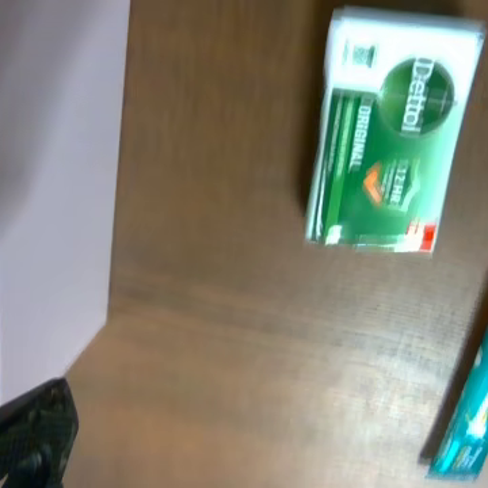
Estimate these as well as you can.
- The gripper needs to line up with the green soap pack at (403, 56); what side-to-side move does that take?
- 1.7 inches to the right
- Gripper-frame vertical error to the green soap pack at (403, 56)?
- 2.6 inches up
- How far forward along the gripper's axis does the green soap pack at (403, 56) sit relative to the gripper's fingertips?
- About 4.0 inches
